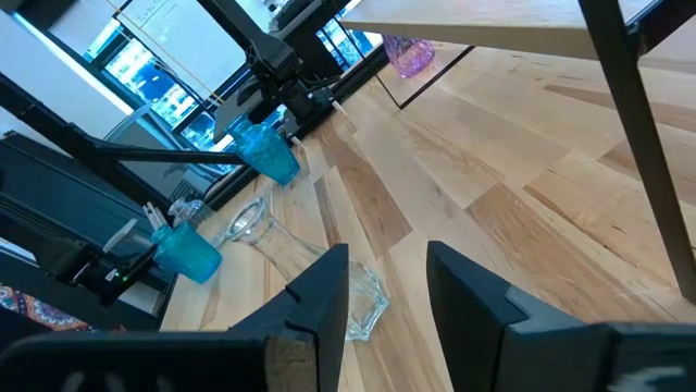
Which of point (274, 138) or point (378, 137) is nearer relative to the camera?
point (378, 137)

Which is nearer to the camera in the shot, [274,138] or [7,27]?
[274,138]

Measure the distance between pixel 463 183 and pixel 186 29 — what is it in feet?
10.398

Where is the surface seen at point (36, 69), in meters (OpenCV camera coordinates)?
(-2.522, -1.010, 2.762)

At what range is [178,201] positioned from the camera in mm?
585

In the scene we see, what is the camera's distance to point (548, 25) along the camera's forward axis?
4.43 inches

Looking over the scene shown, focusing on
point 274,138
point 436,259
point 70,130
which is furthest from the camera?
point 70,130

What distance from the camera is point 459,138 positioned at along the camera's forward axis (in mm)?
371

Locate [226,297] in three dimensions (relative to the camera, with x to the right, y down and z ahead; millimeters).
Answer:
(-169, 133, 463)

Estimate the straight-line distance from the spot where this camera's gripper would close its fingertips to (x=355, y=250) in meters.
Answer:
0.249

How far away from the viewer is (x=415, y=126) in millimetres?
448

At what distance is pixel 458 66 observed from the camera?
0.487 meters

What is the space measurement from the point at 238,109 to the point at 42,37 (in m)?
2.750

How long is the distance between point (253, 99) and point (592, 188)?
102.1 centimetres

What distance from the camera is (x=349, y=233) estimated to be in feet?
1.253

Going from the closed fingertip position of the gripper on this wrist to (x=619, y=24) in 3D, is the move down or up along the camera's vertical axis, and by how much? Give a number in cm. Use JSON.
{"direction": "up", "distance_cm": 6.3}

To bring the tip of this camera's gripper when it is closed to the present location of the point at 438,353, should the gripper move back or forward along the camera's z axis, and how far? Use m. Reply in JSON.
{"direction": "forward", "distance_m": 0.117}

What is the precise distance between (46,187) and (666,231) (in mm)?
3144

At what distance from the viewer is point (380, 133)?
1.655 ft

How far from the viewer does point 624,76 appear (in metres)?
0.098

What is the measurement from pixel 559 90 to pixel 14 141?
3.328 m

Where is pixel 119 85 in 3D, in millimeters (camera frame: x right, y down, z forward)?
(-2021, -953, 2987)

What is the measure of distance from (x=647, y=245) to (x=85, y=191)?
3.237 metres

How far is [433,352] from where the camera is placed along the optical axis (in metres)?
0.229

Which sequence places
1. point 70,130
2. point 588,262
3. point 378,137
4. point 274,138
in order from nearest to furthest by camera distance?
point 588,262
point 378,137
point 274,138
point 70,130

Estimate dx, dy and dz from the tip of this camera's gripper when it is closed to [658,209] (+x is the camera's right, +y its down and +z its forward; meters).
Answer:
(0.101, -0.014, 0.019)

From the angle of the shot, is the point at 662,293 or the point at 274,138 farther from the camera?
the point at 274,138
